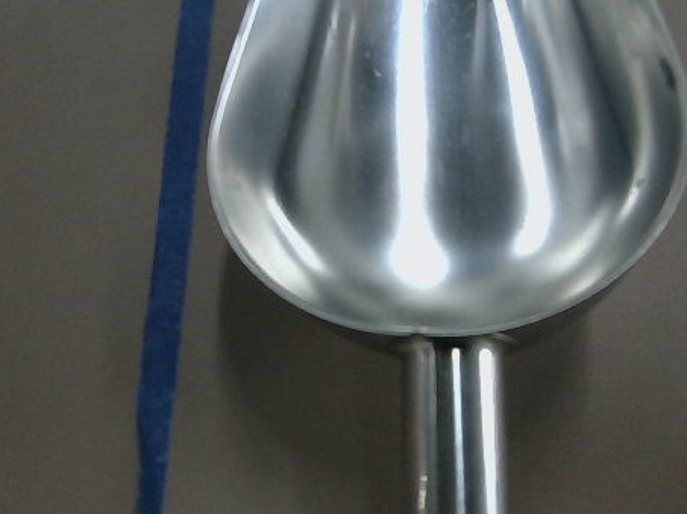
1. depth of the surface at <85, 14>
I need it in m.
0.206
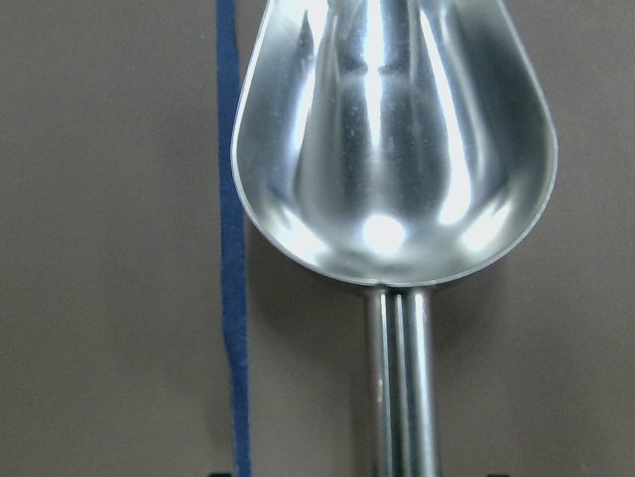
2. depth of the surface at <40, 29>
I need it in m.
0.204
